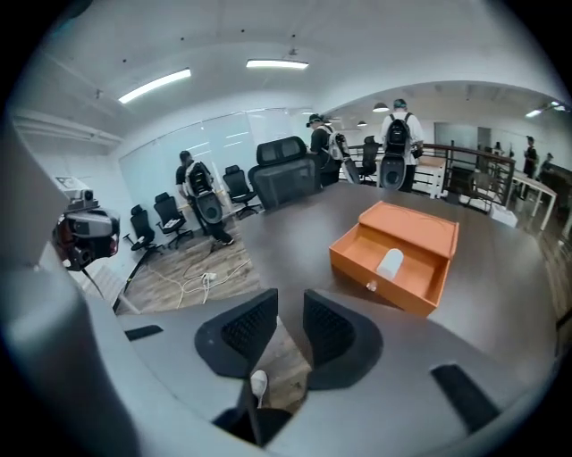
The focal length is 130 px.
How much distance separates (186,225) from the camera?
9.037 ft

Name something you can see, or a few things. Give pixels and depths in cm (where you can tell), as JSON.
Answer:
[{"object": "table", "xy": [295, 222], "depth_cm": 57.5}, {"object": "small shiny knob", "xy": [371, 285], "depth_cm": 23.0}, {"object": "orange box", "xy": [415, 224]}, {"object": "floor", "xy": [202, 264], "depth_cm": 175.3}]

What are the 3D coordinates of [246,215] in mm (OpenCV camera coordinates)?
(-1011, -249, 3153)

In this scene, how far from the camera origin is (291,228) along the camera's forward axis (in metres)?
0.544

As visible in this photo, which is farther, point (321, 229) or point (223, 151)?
point (223, 151)

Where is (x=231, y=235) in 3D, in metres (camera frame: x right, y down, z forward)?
(-1.047, 0.173, 2.394)

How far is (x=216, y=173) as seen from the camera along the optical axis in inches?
113.95

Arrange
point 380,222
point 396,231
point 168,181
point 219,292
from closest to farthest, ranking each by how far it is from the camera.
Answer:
1. point 396,231
2. point 380,222
3. point 219,292
4. point 168,181

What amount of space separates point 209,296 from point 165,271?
1280 millimetres

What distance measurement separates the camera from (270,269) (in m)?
0.374

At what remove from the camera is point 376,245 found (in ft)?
1.099

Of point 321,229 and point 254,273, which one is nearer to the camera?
point 321,229

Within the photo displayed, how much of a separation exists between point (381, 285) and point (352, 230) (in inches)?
6.49

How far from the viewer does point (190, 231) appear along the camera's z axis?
2804mm

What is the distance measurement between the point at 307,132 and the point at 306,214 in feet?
13.594

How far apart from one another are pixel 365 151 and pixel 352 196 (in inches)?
117.11

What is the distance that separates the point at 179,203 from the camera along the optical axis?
2650 mm

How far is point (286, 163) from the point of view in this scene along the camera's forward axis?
2.920 ft
